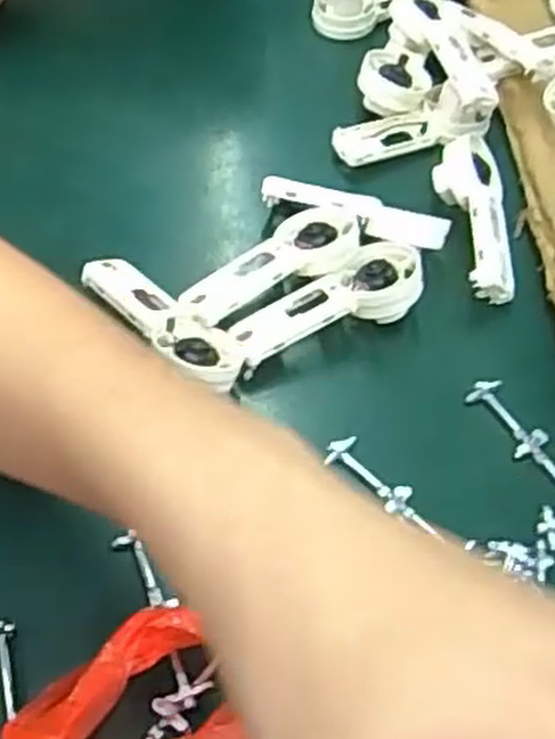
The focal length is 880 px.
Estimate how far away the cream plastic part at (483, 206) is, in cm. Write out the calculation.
Edge pixels: (451, 140), (512, 299)
Physical size: about 8.5 cm
Size in the image = sqrt((512 - 451)^2 + (299 - 140)^2) = 170 px
Distance = focal length * physical size / size in the image = 880 * 8.5 / 170 = 44.0 cm
